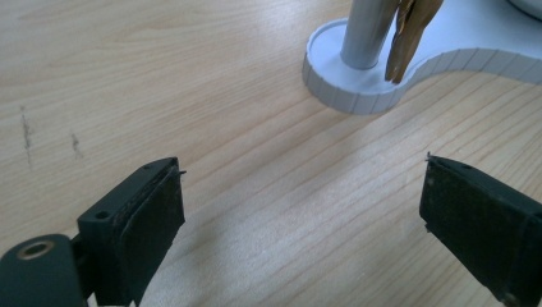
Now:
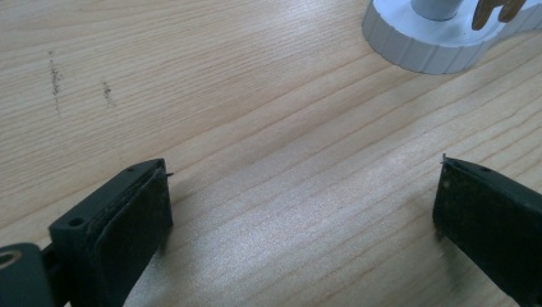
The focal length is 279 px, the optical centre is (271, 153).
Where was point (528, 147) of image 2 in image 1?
hidden
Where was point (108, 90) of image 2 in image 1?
[76, 142]
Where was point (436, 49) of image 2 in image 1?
[358, 96]
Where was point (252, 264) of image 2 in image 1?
[202, 294]
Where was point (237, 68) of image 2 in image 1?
[192, 116]
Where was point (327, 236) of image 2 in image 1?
[266, 265]
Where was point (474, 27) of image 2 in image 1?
[386, 79]
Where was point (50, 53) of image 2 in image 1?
[22, 108]
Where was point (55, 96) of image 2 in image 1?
[27, 150]
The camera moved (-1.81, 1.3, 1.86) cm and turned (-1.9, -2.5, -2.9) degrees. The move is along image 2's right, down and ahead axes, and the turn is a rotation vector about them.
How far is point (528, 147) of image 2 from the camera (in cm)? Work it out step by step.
Same point in image 1: hidden, so can't triangulate
Estimated depth: about 10.7 cm
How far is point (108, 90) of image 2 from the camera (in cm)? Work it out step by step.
Same point in image 1: (76, 142)
Lens distortion: small
Corrected for the turn = (76, 142) rotated by (1.9, 2.5, 2.9) degrees = (94, 124)
Disparity in y = 124 - 90 = 34 px
Pixels from centre = 124 - 153 = -29 px
Depth = (focal length * move down - pixels from centre * move ahead) / disparity = (279 * 1.3 - (-29) * 1.86) / 34 = (362.7 - (-53.94)) / 34 = 416.64 / 34 = 12.3 cm
